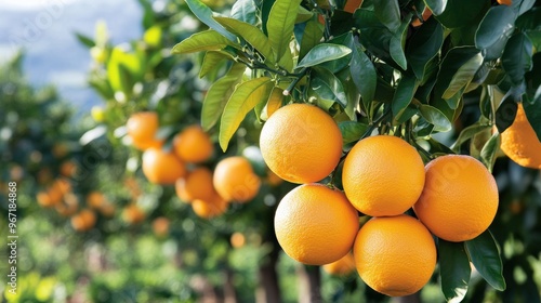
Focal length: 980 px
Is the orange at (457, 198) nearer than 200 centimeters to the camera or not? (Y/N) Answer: Y
